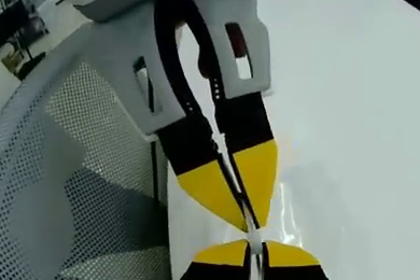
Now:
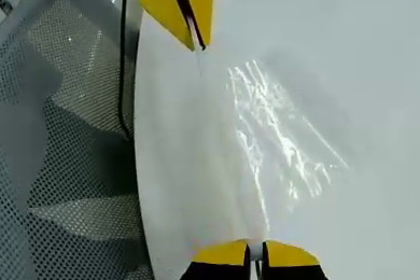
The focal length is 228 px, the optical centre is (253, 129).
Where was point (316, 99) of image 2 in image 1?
[355, 205]
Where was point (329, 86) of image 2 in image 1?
[368, 188]
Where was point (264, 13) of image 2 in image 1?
[303, 91]
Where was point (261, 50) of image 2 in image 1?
[301, 144]
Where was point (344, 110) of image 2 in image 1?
[381, 215]
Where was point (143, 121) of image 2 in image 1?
[176, 225]
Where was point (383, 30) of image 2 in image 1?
out of view
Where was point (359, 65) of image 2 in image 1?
[398, 155]
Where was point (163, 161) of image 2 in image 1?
hidden
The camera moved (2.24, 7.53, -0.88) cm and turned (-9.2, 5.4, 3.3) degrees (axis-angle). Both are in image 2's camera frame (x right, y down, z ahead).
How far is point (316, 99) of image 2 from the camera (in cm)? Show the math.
Match in image 1: (355, 205)
Lens distortion: too large to triangulate
Depth by eye ≈ 25.3 cm
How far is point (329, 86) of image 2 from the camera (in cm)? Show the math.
Match in image 1: (368, 188)
Lens distortion: too large to triangulate
Depth by eye ≈ 26.6 cm
